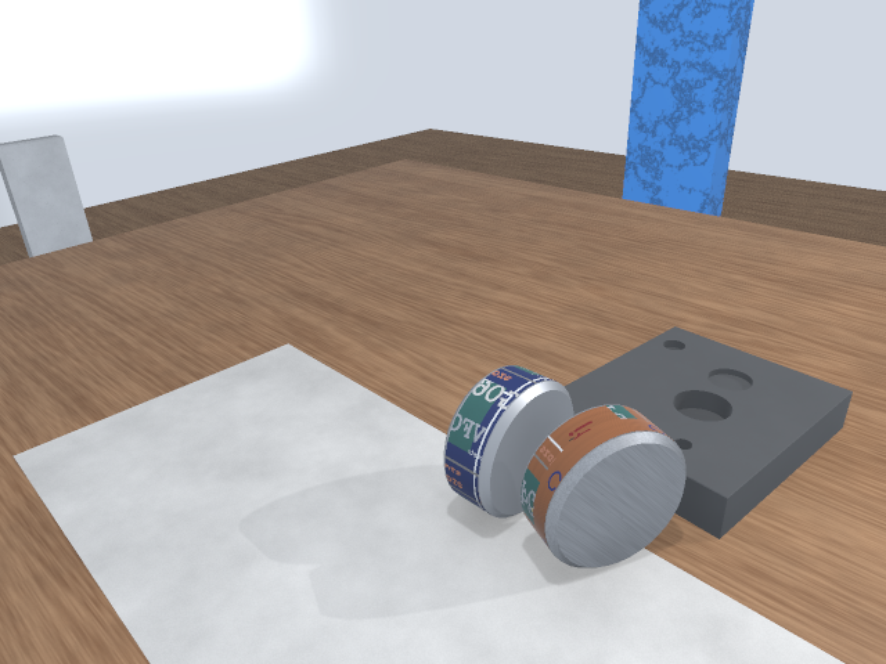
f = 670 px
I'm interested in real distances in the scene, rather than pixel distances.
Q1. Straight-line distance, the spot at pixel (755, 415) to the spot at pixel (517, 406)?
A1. 18 cm

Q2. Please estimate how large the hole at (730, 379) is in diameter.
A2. 3 cm

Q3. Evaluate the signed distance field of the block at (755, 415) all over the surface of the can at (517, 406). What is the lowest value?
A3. 2 cm

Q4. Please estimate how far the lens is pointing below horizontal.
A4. 27 deg

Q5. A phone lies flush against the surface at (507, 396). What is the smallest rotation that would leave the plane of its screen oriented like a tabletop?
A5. 18 deg

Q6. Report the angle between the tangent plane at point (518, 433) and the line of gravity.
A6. 0 deg

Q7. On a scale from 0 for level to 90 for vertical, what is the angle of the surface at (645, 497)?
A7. 90 deg

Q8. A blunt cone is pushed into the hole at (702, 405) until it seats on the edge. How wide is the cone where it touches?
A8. 4 cm

